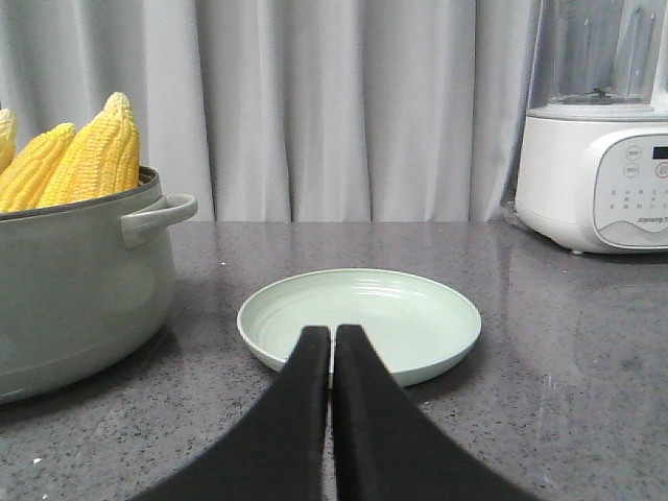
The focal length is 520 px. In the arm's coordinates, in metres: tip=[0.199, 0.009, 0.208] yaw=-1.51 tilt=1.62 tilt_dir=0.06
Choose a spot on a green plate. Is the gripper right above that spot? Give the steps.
Green plate: at (407, 314)
Where the gripper would land: below the image
Error right in the image ≈ 0.065 m
Error up in the image ≈ 0.311 m
Image right, in the arm's axes = (cos(yaw), sin(yaw)) = (cos(-1.51), sin(-1.51)) = (0.061, -0.998)
Image up, in the arm's axes = (-sin(yaw), cos(yaw)) = (0.998, 0.061)
Move = error right × image right + error up × image up = 0.065 × (0.061, -0.998) + 0.311 × (0.998, 0.061) = (0.314, -0.046) m
Target = tip + move = (0.199, 0.009) + (0.314, -0.046) = (0.513, -0.037) m
Distance to move = √(0.314² + (-0.046)²) = 0.317 m
Lined up (within 0.02 m)? 0.317 ≥ 0.02, so no
